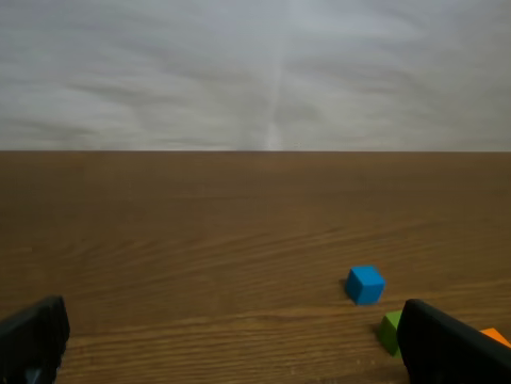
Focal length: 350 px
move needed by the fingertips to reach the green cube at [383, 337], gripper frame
right: 130mm, down: 181mm and forward: 156mm

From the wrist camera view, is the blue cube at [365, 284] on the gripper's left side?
no

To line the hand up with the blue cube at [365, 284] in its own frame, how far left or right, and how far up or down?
right: 123mm and down: 159mm

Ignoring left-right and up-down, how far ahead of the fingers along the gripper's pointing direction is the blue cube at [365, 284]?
202mm

